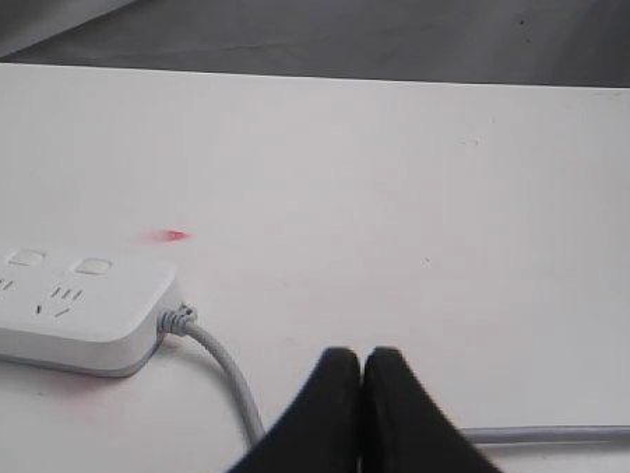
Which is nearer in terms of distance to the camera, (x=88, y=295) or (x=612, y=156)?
(x=88, y=295)

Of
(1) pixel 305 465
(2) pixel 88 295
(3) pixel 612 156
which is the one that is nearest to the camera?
(1) pixel 305 465

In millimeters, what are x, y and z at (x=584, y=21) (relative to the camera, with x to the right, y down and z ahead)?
(450, -358, 1134)

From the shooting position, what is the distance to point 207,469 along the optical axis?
31.7cm

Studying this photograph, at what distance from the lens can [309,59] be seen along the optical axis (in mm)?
1236

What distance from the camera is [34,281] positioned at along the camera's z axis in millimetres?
387

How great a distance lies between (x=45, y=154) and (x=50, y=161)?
1.4 cm

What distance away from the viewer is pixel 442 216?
1.560 ft

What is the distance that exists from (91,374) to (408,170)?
27.8 cm

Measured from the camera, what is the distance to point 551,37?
1154 millimetres

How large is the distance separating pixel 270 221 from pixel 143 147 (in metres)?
0.164

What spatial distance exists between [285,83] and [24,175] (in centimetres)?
25.6

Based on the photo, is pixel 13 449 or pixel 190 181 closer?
pixel 13 449

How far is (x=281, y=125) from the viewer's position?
605 millimetres

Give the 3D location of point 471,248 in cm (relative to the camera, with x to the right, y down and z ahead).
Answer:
(10.2, 0.8, 44.2)

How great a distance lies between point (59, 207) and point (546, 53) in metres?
0.928

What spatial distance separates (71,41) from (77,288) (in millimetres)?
1020

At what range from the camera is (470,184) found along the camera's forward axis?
20.00 inches

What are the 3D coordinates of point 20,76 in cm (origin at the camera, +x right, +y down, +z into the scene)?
(-29.9, -16.3, 72.5)

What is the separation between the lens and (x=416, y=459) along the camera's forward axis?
0.079 metres

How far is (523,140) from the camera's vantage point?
55.9 centimetres

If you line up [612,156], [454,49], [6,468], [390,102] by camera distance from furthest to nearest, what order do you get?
[454,49]
[390,102]
[612,156]
[6,468]
